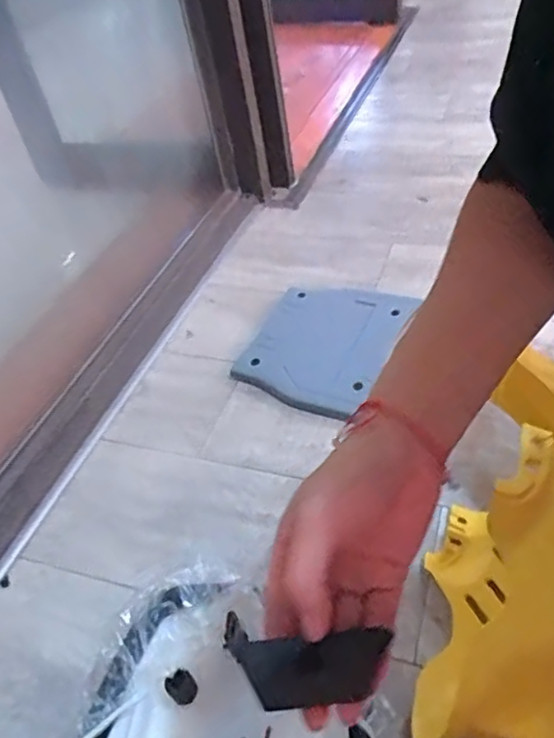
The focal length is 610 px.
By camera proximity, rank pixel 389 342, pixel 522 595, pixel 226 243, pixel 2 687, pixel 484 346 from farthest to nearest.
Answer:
pixel 226 243
pixel 389 342
pixel 2 687
pixel 522 595
pixel 484 346

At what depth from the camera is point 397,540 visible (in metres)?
0.325

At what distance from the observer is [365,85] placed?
194.1 centimetres

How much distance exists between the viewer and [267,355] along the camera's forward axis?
3.305 ft

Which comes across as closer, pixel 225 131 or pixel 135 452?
pixel 135 452

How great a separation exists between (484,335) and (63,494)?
0.697 meters

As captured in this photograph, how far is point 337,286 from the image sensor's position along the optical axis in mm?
1153

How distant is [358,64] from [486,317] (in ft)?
7.482

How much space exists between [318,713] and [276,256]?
1.061 meters

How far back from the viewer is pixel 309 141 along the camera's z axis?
1910 mm

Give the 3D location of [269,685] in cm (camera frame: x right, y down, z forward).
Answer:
(-0.3, 15.2, 29.8)

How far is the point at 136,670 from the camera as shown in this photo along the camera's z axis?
59.4 cm

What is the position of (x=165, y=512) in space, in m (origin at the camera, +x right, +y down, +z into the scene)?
(-0.153, 0.197, 0.860)

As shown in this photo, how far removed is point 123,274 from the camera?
1481 mm

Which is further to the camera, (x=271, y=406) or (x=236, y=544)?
(x=271, y=406)

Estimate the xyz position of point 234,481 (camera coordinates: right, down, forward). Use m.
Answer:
(-0.060, 0.161, 0.884)

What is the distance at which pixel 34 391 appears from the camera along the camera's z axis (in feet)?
4.528

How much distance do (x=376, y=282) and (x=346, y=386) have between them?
10.86 inches

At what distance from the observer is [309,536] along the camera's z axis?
0.306 metres

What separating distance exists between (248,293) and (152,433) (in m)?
0.374

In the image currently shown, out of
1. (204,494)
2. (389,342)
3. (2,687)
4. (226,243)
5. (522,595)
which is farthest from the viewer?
(226,243)

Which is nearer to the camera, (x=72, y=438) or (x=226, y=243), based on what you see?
(x=72, y=438)

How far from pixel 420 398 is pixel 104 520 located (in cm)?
62.3
